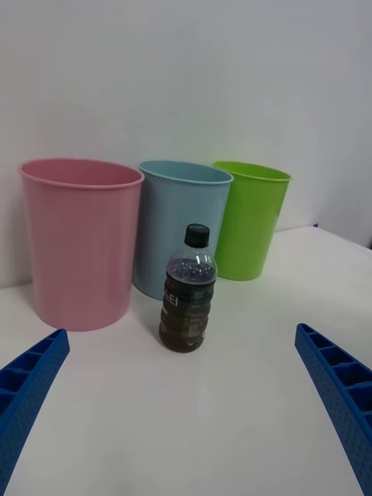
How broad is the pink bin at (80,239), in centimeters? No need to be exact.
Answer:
14 cm
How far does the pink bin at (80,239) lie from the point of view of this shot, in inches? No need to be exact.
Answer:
15 in
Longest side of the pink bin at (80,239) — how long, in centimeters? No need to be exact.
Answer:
27 cm
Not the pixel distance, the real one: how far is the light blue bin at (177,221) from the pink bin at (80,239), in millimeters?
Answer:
157 mm
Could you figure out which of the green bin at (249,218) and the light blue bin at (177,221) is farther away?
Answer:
the green bin
